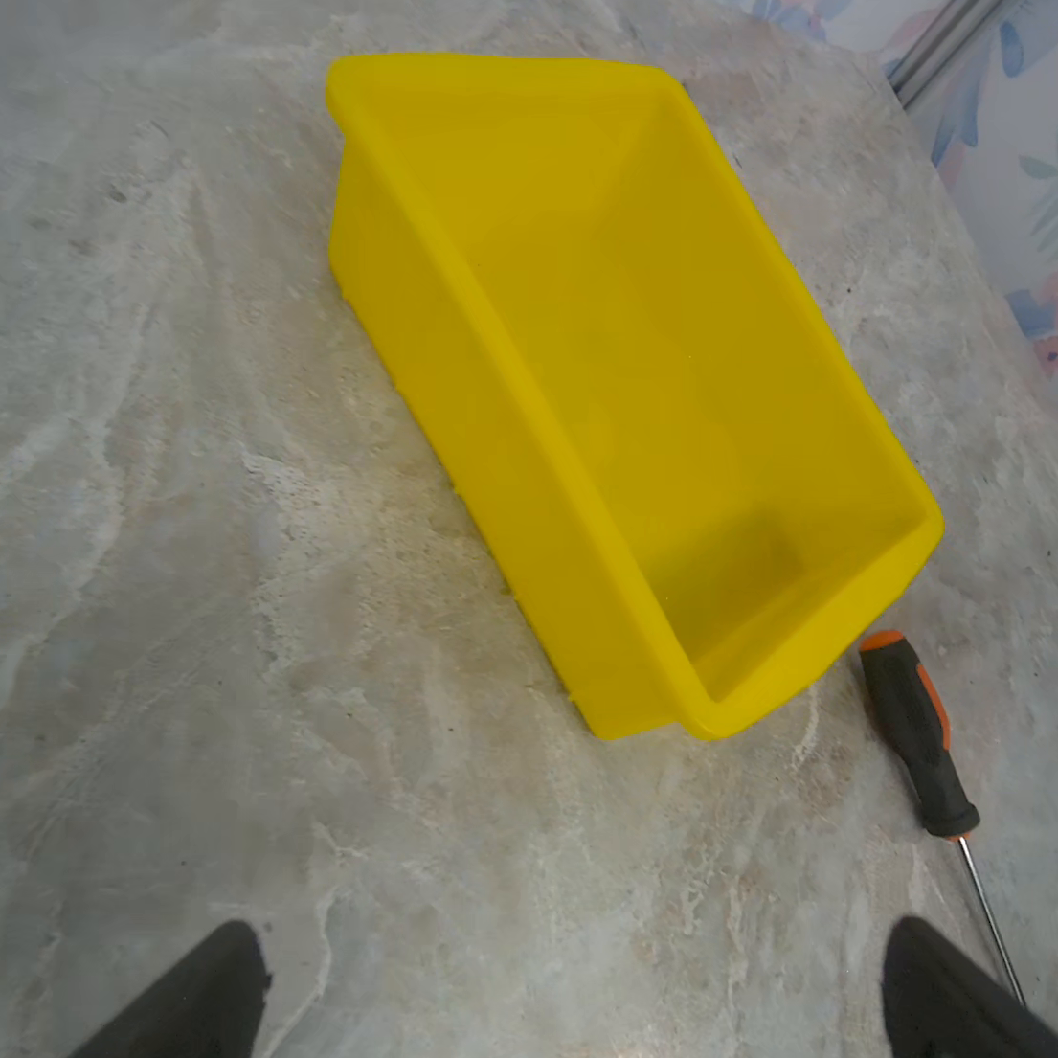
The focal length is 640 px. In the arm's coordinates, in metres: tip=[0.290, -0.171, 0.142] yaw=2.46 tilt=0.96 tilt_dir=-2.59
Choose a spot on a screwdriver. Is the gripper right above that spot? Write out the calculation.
Screwdriver: pixel (905, 699)
Where the gripper would land: (388, 918)
Gap right in the image: about 0.233 m
Gap up in the image: about 0.084 m
Image right, in the arm's axes = (cos(yaw), sin(yaw)) = (cos(2.46), sin(2.46)) = (-0.777, 0.630)
Image up, in the arm's axes = (-sin(yaw), cos(yaw)) = (-0.630, -0.777)
Move = gap right * image right + gap up * image up = 0.233 * (-0.777, 0.630) + 0.084 * (-0.630, -0.777) = (-0.234, 0.082) m
Goal = tip + move = (0.290, -0.171) + (-0.234, 0.082) = (0.056, -0.089) m
Distance to move = sqrt((-0.234)^2 + 0.082^2) = 0.248 m
Lined up (within 0.02 m)? 0.248 >= 0.02, so no
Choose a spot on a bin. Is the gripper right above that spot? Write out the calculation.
Bin: pixel (687, 483)
Where the gripper would land: (388, 918)
Gap right in the image: about 0.123 m
Gap up in the image: about 0.176 m
Image right, in the arm's axes = (cos(yaw), sin(yaw)) = (cos(2.46), sin(2.46)) = (-0.777, 0.630)
Image up, in the arm's axes = (-sin(yaw), cos(yaw)) = (-0.630, -0.777)
Move = gap right * image right + gap up * image up = 0.123 * (-0.777, 0.630) + 0.176 * (-0.630, -0.777) = (-0.206, -0.059) m
Goal = tip + move = (0.290, -0.171) + (-0.206, -0.059) = (0.084, -0.230) m
Distance to move = sqrt((-0.206)^2 + (-0.059)^2) = 0.214 m
Lined up (within 0.02 m)? 0.214 >= 0.02, so no
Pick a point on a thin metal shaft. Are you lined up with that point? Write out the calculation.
Thin metal shaft: pixel (962, 839)
Where the gripper would land: (388, 918)
Gap right in the image: about 0.287 m
Gap up in the image: about 0.027 m
Image right, in the arm's axes = (cos(yaw), sin(yaw)) = (cos(2.46), sin(2.46)) = (-0.777, 0.630)
Image up, in the arm's axes = (-sin(yaw), cos(yaw)) = (-0.630, -0.777)
Move = gap right * image right + gap up * image up = 0.287 * (-0.777, 0.630) + 0.027 * (-0.630, -0.777) = (-0.240, 0.160) m
Goal = tip + move = (0.290, -0.171) + (-0.240, 0.160) = (0.050, -0.011) m
Distance to move = sqrt((-0.240)^2 + 0.160^2) = 0.288 m
Lined up (within 0.02 m)? 0.288 >= 0.02, so no
